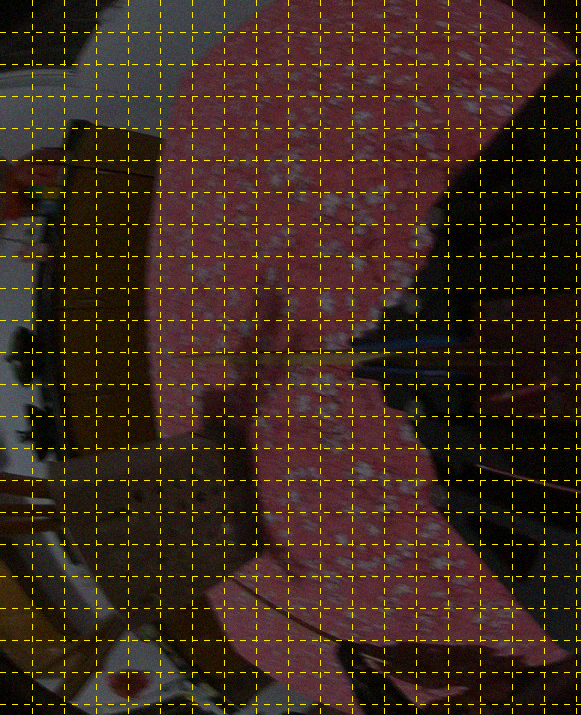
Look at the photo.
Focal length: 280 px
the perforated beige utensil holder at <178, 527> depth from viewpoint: 15 cm
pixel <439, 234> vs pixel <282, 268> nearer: pixel <439, 234>
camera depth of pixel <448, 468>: 7 cm
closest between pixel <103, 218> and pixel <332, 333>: pixel <332, 333>
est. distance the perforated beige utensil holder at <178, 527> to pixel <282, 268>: 18 cm
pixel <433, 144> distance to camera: 9 cm
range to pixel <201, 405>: 23 cm
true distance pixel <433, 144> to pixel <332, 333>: 11 cm
